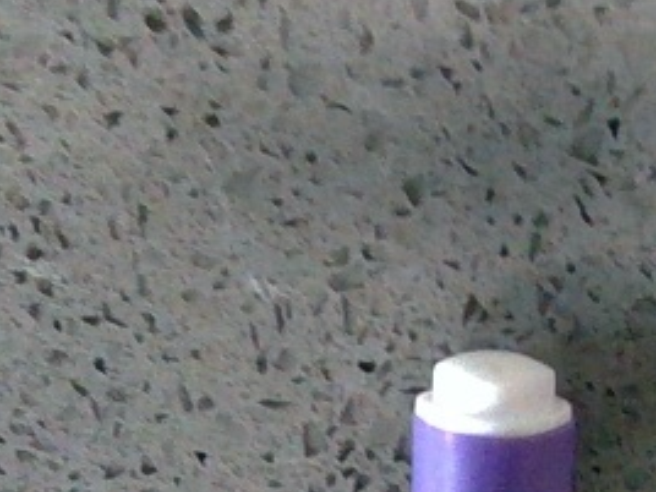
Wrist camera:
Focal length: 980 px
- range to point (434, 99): 10.4 centimeters
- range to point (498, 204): 10.3 centimeters
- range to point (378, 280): 10.6 centimeters
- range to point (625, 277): 9.9 centimeters
